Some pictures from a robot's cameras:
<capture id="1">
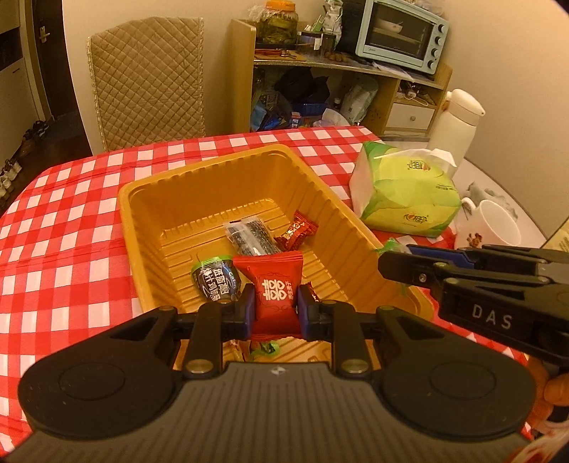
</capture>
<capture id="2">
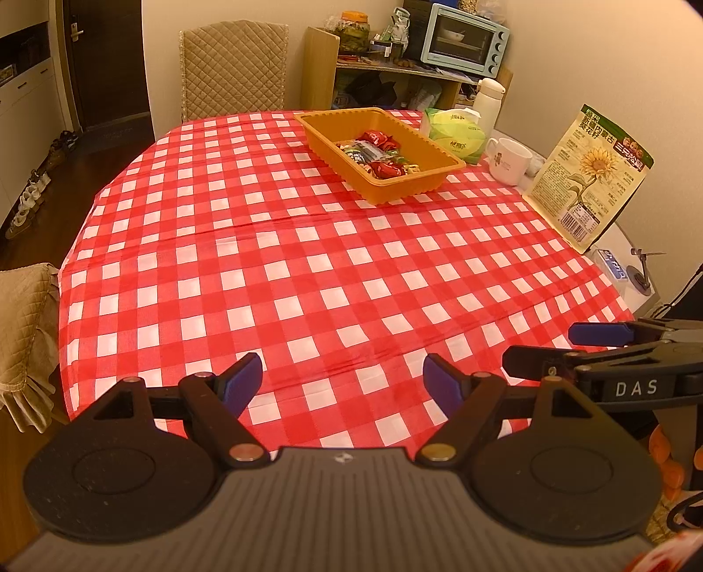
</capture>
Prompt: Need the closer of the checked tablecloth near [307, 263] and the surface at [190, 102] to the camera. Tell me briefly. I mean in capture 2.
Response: Looks like the checked tablecloth near [307, 263].

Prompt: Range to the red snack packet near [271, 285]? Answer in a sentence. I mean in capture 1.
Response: It's 14.8 cm away.

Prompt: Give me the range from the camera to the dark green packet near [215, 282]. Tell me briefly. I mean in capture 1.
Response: Estimated at 24.4 cm.

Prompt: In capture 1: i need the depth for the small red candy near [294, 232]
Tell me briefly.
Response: 29.5 cm or so.

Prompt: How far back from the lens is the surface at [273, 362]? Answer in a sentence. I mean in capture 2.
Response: I'd say 32.1 cm.

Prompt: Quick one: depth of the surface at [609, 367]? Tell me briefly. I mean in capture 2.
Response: Maybe 10.9 cm.

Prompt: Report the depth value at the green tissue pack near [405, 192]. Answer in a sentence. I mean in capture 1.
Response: The depth is 29.1 cm.

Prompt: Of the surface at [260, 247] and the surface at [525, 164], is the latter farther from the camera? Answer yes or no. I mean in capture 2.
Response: Yes

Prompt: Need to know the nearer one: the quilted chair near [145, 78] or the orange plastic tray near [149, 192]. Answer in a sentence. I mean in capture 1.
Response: That's the orange plastic tray.

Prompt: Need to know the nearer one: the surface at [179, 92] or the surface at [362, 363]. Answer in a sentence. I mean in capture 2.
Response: It's the surface at [362, 363].

